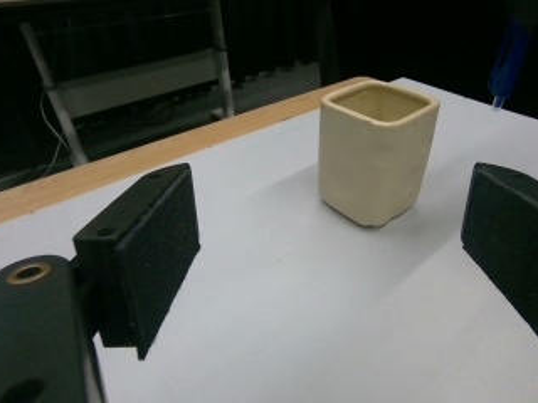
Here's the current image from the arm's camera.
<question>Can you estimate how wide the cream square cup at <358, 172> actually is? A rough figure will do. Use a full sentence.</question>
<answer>The span of the cream square cup at <358, 172> from edge to edge is 10cm.</answer>
